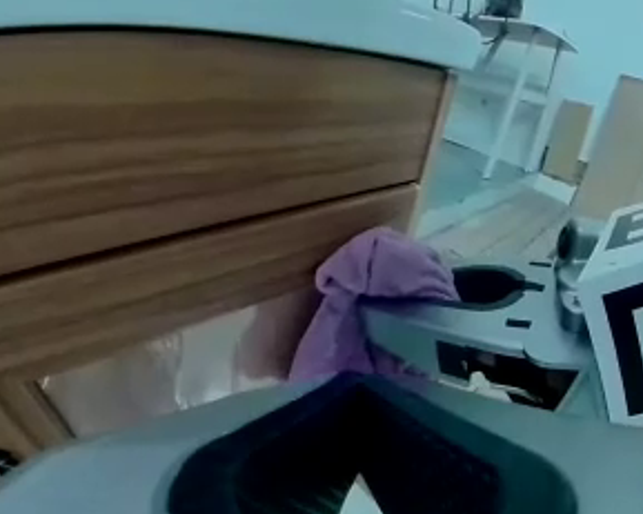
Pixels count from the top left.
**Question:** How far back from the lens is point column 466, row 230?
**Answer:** about 120.2 centimeters

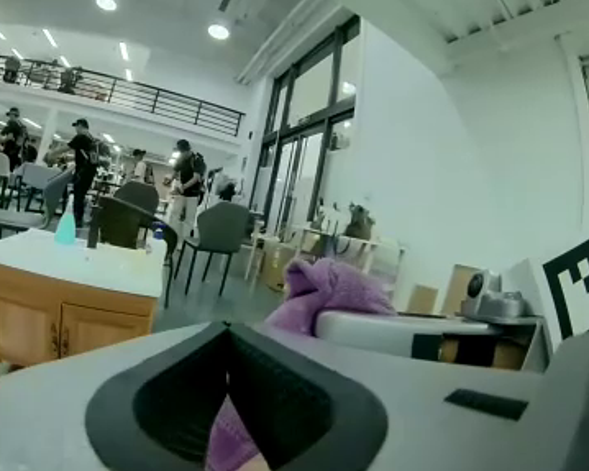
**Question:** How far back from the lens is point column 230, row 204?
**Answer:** about 183.6 centimeters

